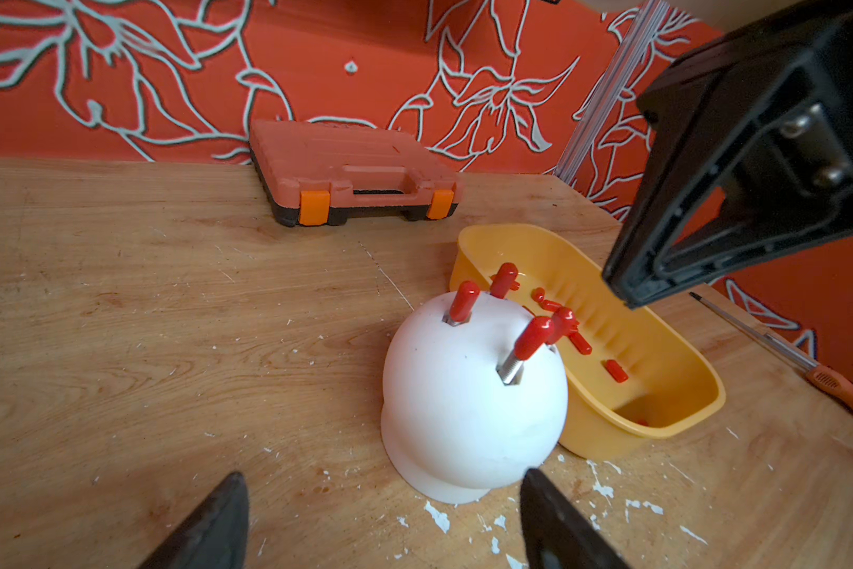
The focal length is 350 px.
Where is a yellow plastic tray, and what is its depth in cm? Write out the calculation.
Location: (672, 394)
Endpoints: (506, 224), (661, 439)
Size in pixels = √((661 − 506)² + (439 − 224)²) = 265 px
Actual size ≈ 24.8 cm
Depth = focal length × actual size / size in pixels = 350 × 24.8 / 265 = 32.8 cm
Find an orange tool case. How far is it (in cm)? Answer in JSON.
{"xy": [334, 172], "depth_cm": 43.1}
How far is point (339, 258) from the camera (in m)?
0.41
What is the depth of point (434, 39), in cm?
55.6
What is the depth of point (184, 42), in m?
0.43
